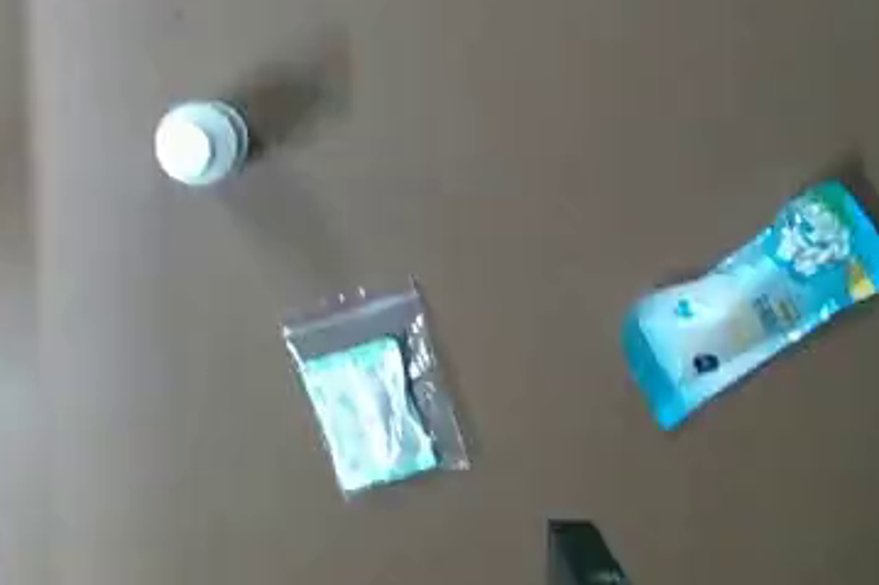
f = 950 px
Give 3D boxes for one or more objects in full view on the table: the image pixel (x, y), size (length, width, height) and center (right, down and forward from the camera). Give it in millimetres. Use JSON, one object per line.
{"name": "white bottle", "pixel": [204, 143], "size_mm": [43, 40, 97], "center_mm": [-131, -87, 527]}

